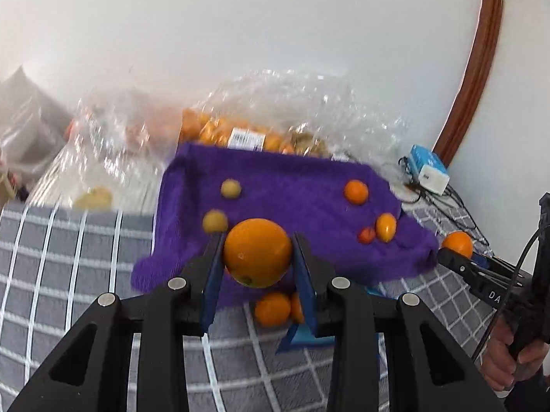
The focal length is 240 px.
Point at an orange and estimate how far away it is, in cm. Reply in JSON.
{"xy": [258, 248], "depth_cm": 10.1}
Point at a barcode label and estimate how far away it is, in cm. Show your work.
Position in the image: (243, 138)
Endpoints: (229, 137), (263, 142)
Span in the image = √((263 - 229)² + (142 - 137)²) = 34 px
Physical span ≈ 5.7 cm
Distance = focal length × physical span / span in the image = 240 × 5.7 / 34 = 40.2 cm
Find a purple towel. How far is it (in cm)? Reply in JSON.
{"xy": [297, 192], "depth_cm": 35.0}
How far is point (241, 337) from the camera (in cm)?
17.3
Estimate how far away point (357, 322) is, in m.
0.055
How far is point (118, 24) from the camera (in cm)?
32.6
